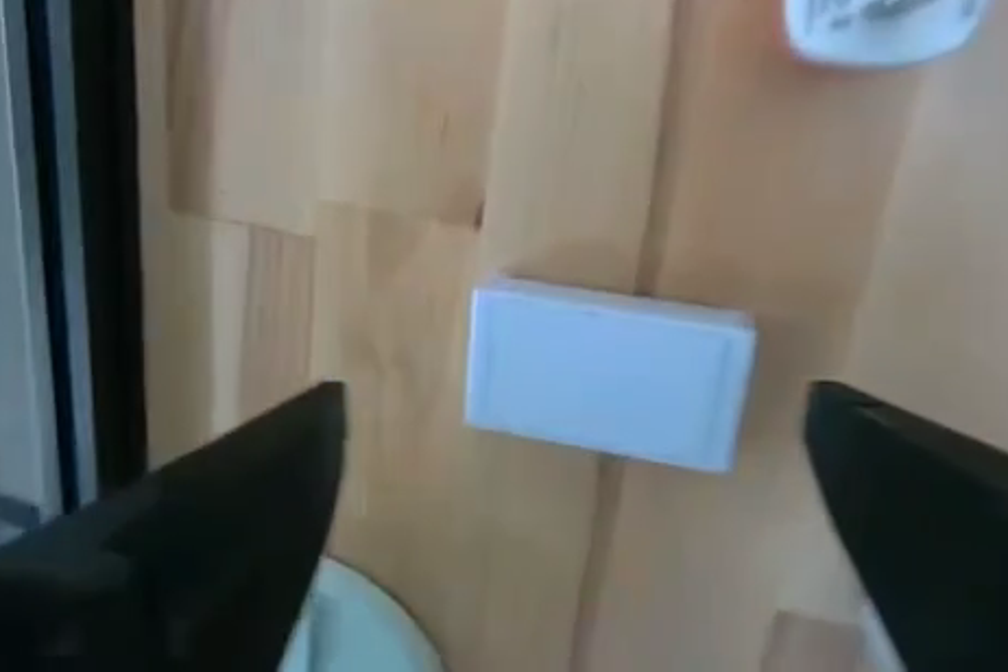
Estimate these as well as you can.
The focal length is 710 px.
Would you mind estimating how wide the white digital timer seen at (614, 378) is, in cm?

3.8 cm.

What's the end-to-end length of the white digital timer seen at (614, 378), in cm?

6.5 cm.

